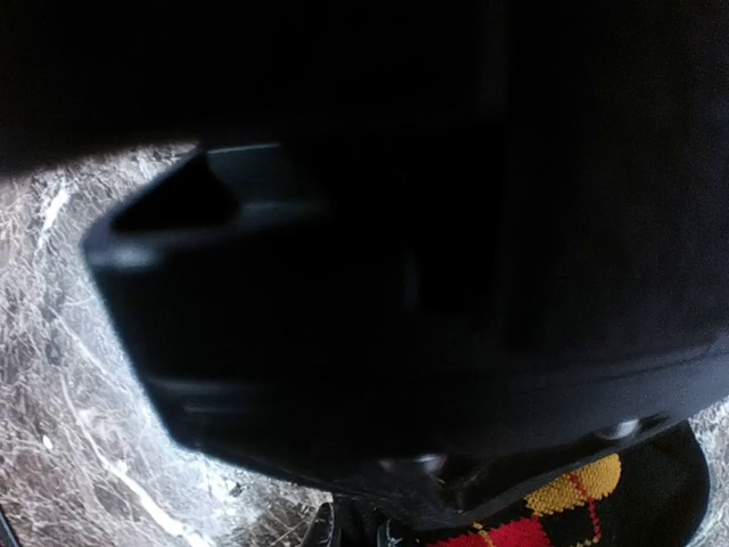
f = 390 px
Find the depth of point (238,343).

30 millimeters

how far away is point (292,394) from the camera in this shot

33 millimeters

What's the depth of point (330,408) in this frame?

33 millimeters

Roughly how far is point (330,408) from point (292,394) in the actual scene?

4 millimeters

